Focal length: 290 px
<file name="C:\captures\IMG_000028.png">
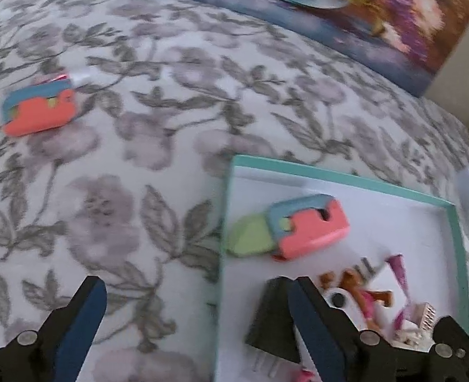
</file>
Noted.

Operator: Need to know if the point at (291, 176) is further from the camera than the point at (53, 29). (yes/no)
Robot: No
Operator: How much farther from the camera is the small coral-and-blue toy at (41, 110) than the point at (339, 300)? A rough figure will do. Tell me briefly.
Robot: Roughly 5 cm farther from the camera.
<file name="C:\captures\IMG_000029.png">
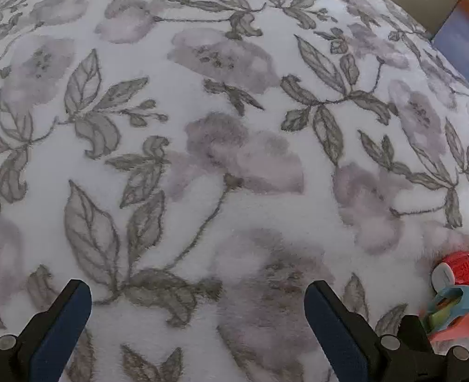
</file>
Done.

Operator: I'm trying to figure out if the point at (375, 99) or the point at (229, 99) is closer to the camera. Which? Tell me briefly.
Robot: Looks like the point at (229, 99).
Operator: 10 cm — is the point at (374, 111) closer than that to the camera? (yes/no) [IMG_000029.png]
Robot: No
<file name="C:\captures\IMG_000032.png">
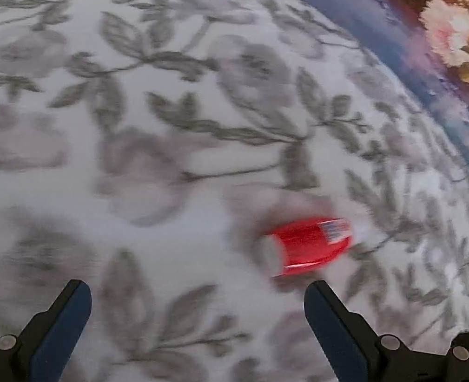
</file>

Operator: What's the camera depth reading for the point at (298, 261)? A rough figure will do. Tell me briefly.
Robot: 14 cm.
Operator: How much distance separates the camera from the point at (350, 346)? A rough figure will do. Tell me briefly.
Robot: Maybe 7 cm.
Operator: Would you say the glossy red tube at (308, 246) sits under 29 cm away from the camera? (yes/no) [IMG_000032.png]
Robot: Yes
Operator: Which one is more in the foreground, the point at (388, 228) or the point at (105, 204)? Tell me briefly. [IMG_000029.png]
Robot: The point at (105, 204) is in front.
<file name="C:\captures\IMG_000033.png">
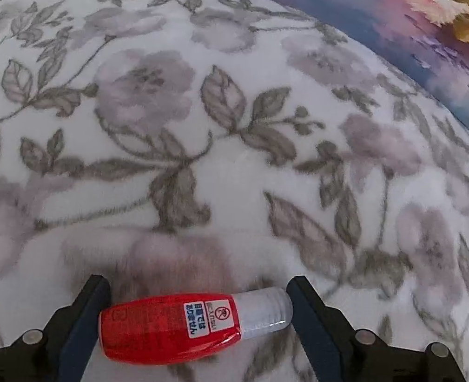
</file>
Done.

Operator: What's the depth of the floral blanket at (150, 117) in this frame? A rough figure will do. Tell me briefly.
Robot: Around 13 cm.
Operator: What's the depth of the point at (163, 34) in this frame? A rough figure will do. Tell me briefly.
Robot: The camera is 15 cm from the point at (163, 34).
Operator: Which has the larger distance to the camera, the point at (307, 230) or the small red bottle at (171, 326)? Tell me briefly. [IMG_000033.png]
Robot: That's the point at (307, 230).
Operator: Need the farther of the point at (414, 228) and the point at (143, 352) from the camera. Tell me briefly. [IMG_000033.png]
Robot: The point at (414, 228), by depth.
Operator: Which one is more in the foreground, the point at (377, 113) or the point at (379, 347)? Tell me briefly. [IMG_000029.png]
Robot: The point at (379, 347), I think.
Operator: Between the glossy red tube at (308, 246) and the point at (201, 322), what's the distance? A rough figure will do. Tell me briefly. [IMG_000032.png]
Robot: It comes to 6 cm.
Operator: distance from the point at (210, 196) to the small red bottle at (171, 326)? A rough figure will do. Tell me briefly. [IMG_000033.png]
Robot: ~6 cm
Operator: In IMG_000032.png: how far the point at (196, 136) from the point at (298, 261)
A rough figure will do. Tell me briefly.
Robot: Straight line: 9 cm.
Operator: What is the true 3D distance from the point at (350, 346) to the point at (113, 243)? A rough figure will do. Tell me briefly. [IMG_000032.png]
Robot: Estimated: 11 cm.
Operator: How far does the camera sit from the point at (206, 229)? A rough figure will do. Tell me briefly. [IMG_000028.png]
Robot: I'd say 21 cm.
